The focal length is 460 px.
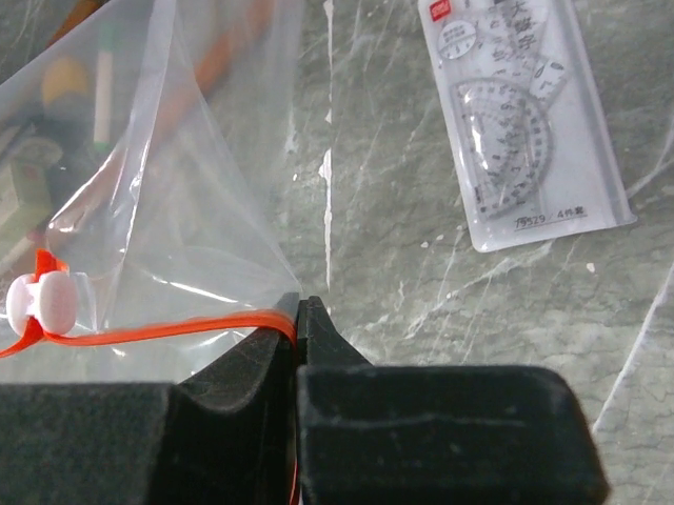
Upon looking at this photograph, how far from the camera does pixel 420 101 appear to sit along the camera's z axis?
0.30 m

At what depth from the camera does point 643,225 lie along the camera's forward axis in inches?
9.60

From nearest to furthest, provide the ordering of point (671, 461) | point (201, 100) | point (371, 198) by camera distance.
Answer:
point (671, 461) < point (371, 198) < point (201, 100)

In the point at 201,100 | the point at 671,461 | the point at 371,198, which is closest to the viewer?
the point at 671,461

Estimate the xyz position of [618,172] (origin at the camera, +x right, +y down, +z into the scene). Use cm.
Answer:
(15.1, -4.3, 24.8)

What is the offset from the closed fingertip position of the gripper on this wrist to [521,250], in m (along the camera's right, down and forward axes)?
(0.119, -0.019, 0.121)

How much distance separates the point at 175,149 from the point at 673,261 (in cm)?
36.9

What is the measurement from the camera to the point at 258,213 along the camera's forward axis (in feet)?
1.16

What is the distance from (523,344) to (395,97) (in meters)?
0.18

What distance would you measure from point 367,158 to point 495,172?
0.282 ft

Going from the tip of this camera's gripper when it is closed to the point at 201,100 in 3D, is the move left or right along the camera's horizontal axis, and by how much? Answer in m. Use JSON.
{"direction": "left", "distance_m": 0.105}

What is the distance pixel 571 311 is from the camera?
257 millimetres

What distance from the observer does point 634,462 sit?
0.790ft

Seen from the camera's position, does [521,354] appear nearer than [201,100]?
Yes

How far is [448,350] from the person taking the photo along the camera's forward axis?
0.29m

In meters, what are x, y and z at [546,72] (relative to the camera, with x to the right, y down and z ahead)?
(0.121, -0.105, 0.267)

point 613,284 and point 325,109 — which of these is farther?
point 325,109

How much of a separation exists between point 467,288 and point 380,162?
0.10 metres

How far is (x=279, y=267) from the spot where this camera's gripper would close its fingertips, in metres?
0.20

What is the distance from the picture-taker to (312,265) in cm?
33.1

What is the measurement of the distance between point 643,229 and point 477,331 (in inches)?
4.05

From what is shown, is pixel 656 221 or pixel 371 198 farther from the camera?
pixel 371 198

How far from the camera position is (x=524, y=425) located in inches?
1.25

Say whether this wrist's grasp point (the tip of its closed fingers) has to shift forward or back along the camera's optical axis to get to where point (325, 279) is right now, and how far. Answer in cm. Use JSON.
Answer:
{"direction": "forward", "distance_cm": 17.6}

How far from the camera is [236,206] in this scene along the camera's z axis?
1.196 feet

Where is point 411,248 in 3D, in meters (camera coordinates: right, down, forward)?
(0.048, -0.002, 0.299)

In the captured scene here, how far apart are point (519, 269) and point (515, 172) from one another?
5.7 cm
